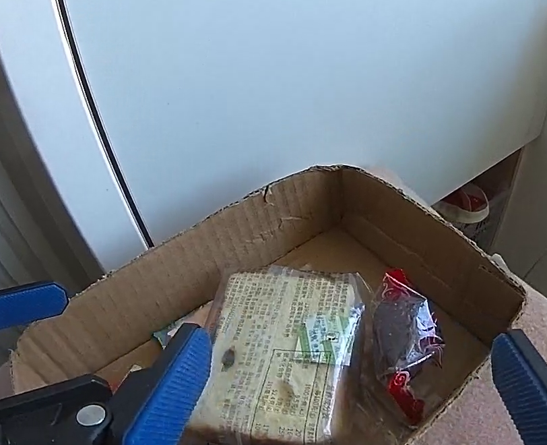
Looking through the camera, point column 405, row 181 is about 44.7 centimetres away.
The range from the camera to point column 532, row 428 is 7.2 centimetres.
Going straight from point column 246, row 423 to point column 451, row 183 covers 43.6 centimetres.
